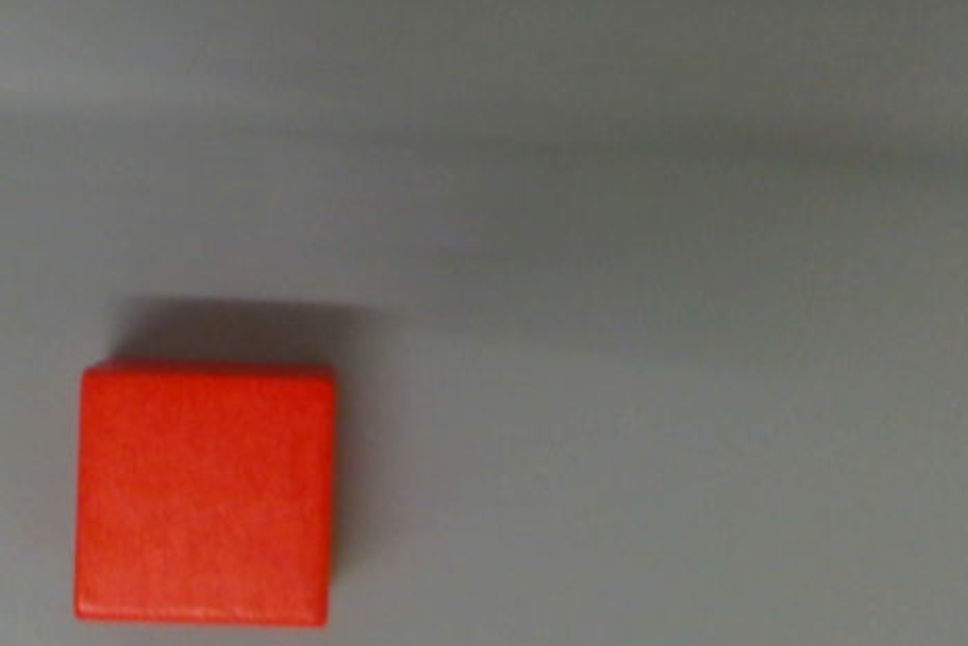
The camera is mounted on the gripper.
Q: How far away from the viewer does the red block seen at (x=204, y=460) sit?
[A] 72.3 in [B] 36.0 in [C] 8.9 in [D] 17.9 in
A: [C] 8.9 in
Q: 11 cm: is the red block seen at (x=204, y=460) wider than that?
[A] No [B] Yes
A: [A] No
